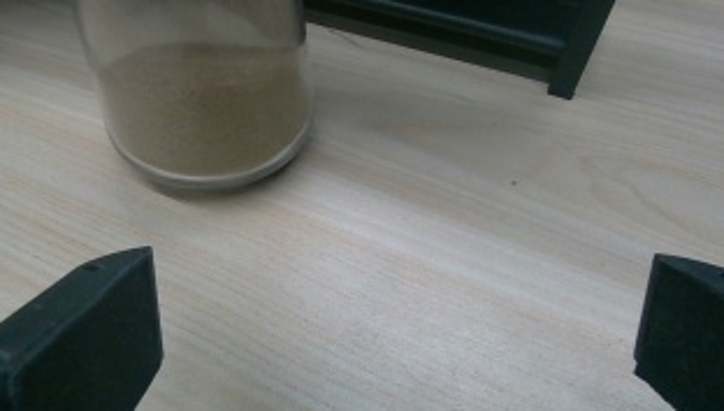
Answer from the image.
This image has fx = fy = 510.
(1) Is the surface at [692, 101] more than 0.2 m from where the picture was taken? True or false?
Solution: True
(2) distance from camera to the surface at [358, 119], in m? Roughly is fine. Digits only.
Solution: 0.28
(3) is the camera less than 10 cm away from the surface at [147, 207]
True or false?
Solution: False
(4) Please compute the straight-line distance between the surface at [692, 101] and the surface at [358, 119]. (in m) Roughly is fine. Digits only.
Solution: 0.20
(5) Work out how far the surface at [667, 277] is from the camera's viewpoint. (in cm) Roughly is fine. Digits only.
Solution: 9
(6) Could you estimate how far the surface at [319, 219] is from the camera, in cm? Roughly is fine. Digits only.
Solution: 23
